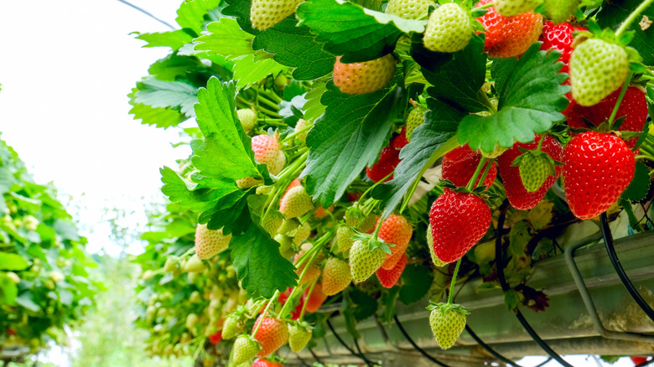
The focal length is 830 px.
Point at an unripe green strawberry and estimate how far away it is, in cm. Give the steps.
Position in the image: (597, 70)
Endpoints: (577, 103), (613, 43)
Apparent size = sqrt((613 - 577)^2 + (103 - 43)^2) = 70 px
Real size: about 2.9 cm
Depth = focal length * real size / apparent size = 830 * 2.9 / 70 = 34.4 cm
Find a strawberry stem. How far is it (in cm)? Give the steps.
Position in the image: (620, 99)
Endpoints: (609, 126), (630, 72)
Apparent size = sqrt((630 - 609)^2 + (126 - 72)^2) = 58 px
Real size: about 2.8 cm
Depth = focal length * real size / apparent size = 830 * 2.8 / 58 = 40.1 cm
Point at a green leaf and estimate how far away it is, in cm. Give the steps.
Position in the image: (347, 139)
Endpoints: (312, 194), (384, 89)
Apparent size = sqrt((384 - 312)^2 + (194 - 89)^2) = 127 px
Real size: about 7.2 cm
Depth = focal length * real size / apparent size = 830 * 7.2 / 127 = 47.1 cm
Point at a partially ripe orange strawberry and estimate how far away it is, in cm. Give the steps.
Position in the image: (364, 74)
Endpoints: (334, 80), (394, 69)
Apparent size = sqrt((394 - 334)^2 + (80 - 69)^2) = 61 px
Real size: about 3.2 cm
Depth = focal length * real size / apparent size = 830 * 3.2 / 61 = 43.5 cm
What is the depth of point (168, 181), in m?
0.558
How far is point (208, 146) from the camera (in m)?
0.525
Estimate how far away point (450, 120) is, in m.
0.434
